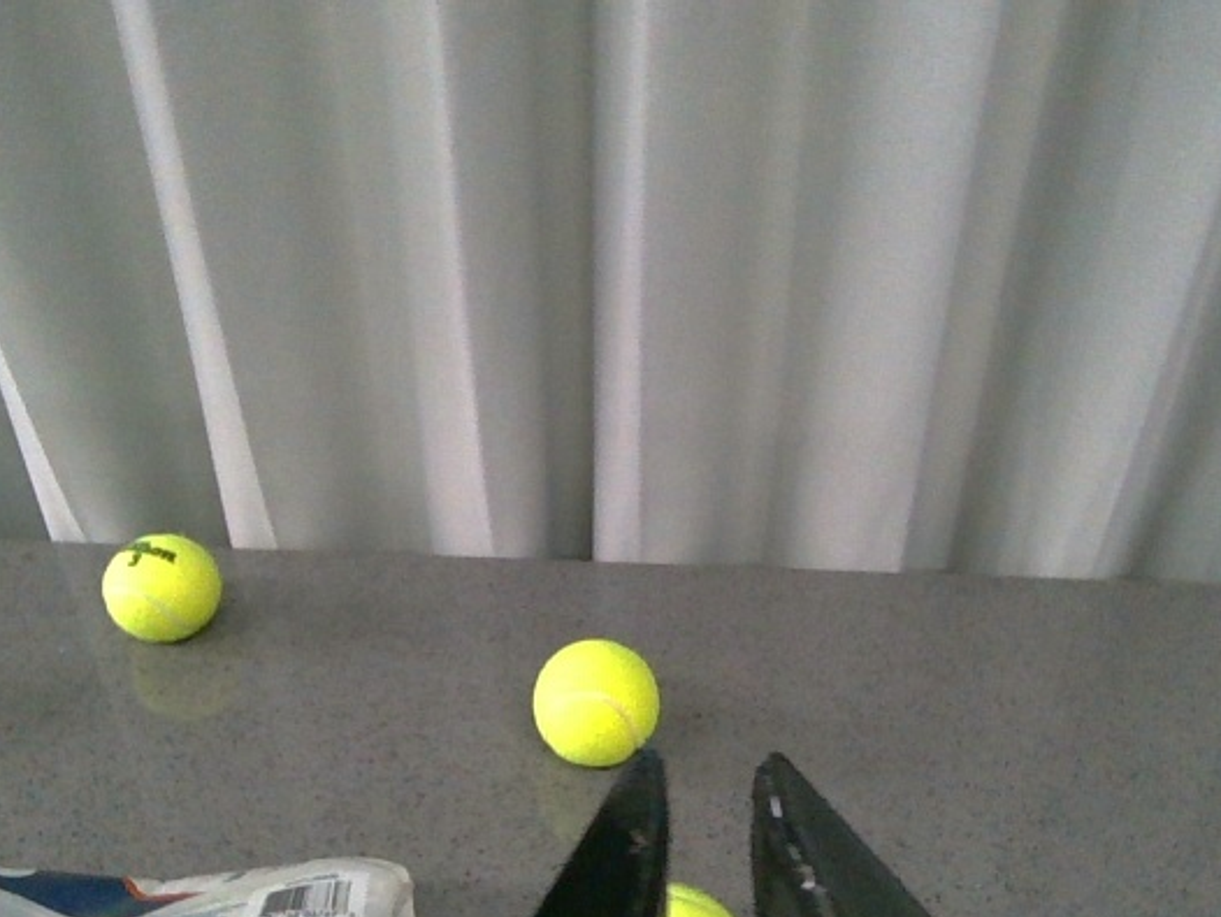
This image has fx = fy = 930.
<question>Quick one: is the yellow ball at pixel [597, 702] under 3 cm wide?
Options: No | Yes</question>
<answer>No</answer>
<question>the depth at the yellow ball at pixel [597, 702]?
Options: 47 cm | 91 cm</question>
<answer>47 cm</answer>
